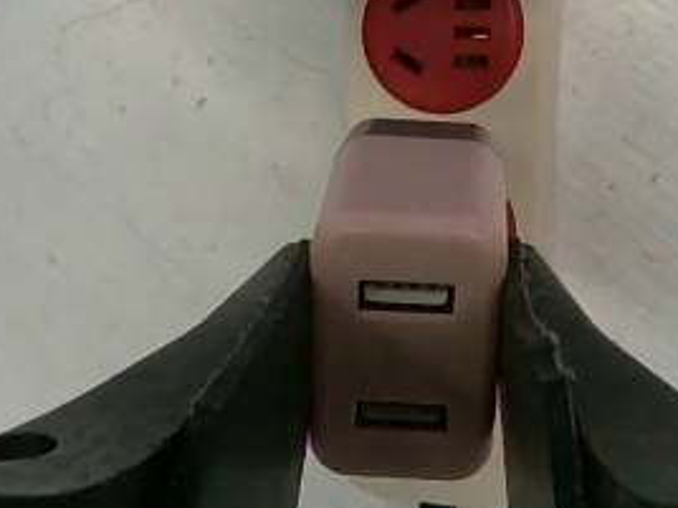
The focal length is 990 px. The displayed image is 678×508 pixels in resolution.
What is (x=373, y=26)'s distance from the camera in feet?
0.72

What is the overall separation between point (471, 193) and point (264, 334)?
0.136 feet

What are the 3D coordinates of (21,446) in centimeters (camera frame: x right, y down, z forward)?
(-2.4, 1.4, 7.9)

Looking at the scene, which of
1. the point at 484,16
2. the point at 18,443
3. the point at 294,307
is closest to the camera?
the point at 18,443

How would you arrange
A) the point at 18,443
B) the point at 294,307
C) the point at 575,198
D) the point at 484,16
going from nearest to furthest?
the point at 18,443 < the point at 294,307 < the point at 484,16 < the point at 575,198

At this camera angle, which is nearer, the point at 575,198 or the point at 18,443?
the point at 18,443

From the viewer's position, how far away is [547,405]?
8.6cm

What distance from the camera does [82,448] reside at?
0.255ft

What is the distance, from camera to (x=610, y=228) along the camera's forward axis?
0.796ft

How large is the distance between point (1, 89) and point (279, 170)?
8.8 centimetres

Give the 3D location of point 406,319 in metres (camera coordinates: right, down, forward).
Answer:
(0.009, 0.008, 0.130)

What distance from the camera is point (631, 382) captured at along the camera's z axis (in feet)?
0.29

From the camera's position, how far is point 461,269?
127mm

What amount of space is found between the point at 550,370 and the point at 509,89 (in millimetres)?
132

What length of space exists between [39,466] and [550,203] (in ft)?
0.68

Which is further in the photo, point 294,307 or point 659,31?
point 659,31

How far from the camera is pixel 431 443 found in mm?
136

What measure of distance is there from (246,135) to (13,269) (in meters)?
0.09

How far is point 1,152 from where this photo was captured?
296mm

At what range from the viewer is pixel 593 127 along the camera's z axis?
239 millimetres

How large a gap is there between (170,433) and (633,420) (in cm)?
3.7

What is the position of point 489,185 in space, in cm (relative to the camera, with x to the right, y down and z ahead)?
(2.1, -1.0, 13.9)

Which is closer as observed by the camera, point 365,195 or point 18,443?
point 18,443
